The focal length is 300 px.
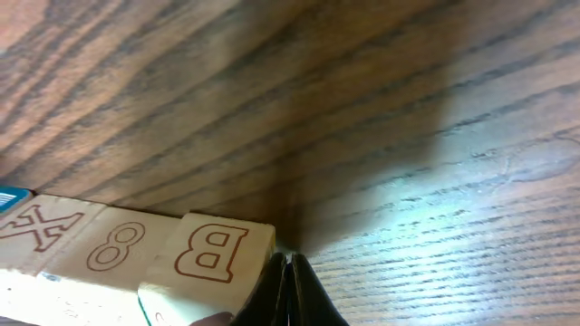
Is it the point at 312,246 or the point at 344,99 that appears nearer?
the point at 344,99

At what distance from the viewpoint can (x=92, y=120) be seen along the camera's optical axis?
0.09m

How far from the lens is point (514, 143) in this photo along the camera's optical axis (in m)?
0.07

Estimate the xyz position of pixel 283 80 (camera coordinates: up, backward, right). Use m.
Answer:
(0.019, -0.068, -0.001)

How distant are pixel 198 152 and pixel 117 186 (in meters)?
0.04

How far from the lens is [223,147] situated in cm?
8.1

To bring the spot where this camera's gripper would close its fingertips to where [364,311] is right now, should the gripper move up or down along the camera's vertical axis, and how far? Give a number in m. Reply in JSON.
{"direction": "down", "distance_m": 0.021}

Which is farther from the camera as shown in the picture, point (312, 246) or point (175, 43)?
point (312, 246)

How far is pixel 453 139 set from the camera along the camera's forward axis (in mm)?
68

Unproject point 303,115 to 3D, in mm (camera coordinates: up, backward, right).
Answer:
(11, -72, 4)

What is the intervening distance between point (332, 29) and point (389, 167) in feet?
0.12

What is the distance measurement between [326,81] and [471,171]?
0.04 meters

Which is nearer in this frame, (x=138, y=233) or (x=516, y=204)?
(x=516, y=204)

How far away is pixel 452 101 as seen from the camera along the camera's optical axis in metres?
0.06

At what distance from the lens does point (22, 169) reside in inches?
4.02

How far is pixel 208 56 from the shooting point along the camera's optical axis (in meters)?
0.07

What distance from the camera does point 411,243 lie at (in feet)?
0.29

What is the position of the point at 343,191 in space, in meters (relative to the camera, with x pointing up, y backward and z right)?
(-0.008, -0.082, 0.016)

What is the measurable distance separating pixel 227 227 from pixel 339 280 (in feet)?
0.14

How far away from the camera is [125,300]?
3.19 inches

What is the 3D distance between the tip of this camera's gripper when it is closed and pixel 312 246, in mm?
11

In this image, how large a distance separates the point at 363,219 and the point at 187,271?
0.05 metres

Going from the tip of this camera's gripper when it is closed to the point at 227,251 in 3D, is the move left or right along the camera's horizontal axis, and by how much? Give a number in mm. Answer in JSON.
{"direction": "left", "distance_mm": 17}

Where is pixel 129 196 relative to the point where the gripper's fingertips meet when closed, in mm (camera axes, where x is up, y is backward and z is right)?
(23, -4, -53)
